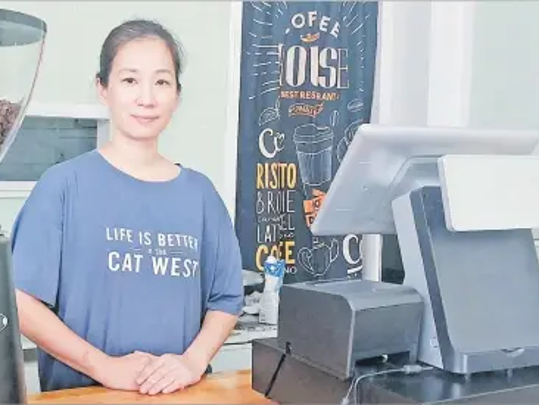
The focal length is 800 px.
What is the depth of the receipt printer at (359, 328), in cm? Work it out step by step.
Edges: (277, 328), (420, 328)
True size ≈ 20.3 cm
Apparent size = 420 − 277 = 143 px
Depth = focal length × true size / apparent size = 800 × 20.3 / 143 = 113.6 cm
